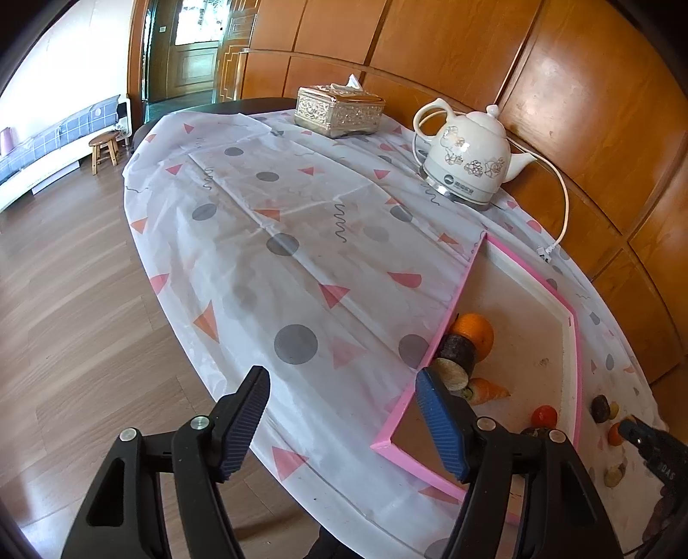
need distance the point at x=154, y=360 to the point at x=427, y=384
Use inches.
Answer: It comes to 30.1 inches.
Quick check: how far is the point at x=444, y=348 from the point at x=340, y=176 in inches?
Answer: Looks like 11.2 inches.
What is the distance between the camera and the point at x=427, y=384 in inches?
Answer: I'd estimate 4.0 inches.
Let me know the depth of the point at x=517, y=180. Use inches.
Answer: 17.0 inches from the camera.
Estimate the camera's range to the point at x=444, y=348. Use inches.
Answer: Roughly 6.8 inches.
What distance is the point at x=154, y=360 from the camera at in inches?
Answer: It's about 23.5 inches away.
